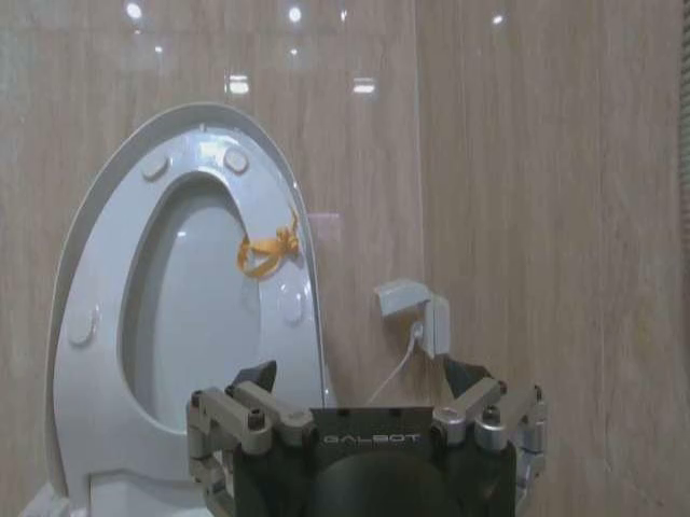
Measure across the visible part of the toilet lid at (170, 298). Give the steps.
Physical size ~ 38.9 cm
Edge pixels: (52, 312), (315, 282)
Apparent size = sqrt((315 - 52)**2 + (312 - 282)**2) = 265 px
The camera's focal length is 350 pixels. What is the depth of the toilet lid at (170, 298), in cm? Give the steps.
Distance = focal length * physical size / apparent size = 350 * 38.9 / 265 = 51.4 cm
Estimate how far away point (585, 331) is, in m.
0.386
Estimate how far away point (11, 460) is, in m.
0.756
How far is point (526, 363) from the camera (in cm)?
49.9
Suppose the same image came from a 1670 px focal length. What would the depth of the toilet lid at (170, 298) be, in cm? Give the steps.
Distance = focal length * physical size / apparent size = 1670 * 38.9 / 265 = 245.1 cm
